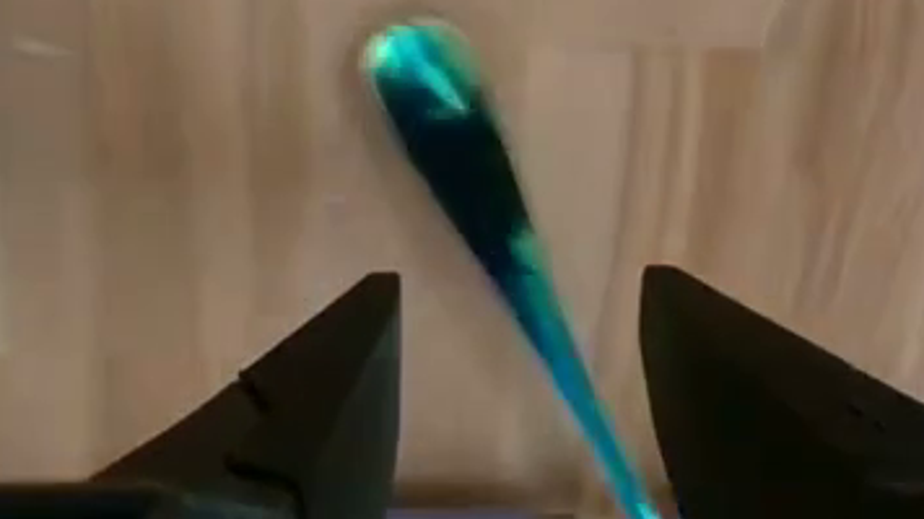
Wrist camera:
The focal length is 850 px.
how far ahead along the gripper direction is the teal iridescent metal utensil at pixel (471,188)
About 2.7 centimeters.
